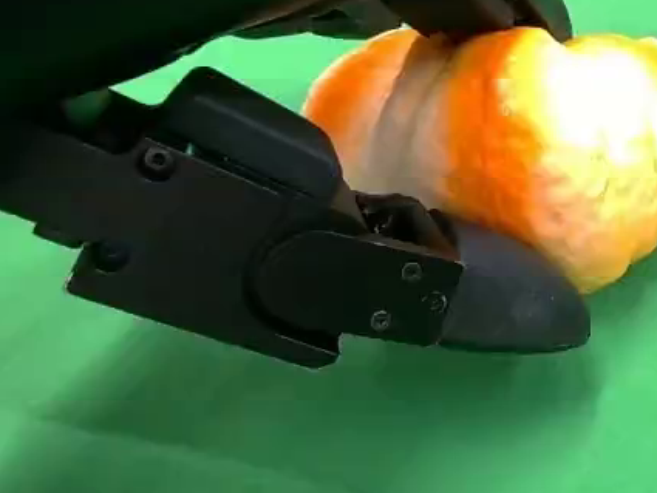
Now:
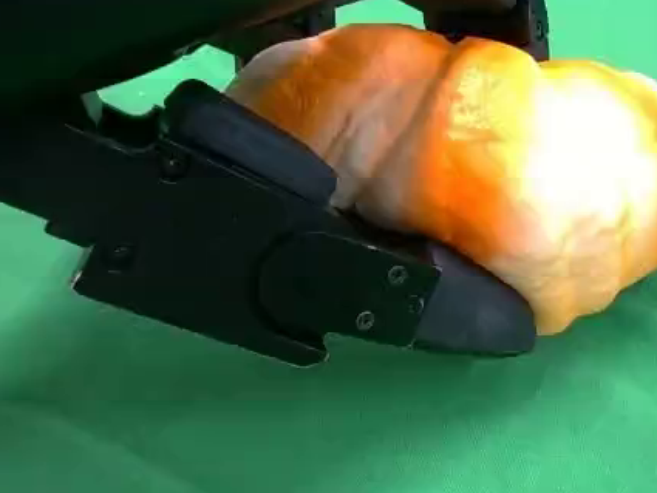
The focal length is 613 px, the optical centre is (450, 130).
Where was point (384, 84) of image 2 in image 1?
moved
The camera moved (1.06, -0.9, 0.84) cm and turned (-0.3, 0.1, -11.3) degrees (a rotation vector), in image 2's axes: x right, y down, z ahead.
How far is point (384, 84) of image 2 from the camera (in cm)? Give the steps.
In image 1: it moved, so can't triangulate
Depth ~ 10.9 cm
